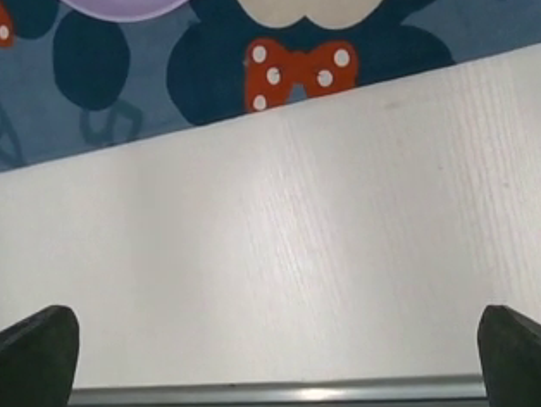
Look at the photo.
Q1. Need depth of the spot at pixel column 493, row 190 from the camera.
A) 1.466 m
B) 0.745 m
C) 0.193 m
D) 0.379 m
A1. D) 0.379 m

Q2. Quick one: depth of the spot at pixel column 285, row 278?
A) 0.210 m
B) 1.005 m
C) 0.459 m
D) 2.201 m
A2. C) 0.459 m

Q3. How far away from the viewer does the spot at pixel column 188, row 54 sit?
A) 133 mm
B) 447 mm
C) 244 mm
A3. B) 447 mm

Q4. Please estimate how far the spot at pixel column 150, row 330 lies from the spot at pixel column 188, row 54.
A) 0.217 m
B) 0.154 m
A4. A) 0.217 m

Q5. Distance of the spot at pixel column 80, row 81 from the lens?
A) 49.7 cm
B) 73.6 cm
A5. A) 49.7 cm

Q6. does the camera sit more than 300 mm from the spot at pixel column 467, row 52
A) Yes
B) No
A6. A) Yes

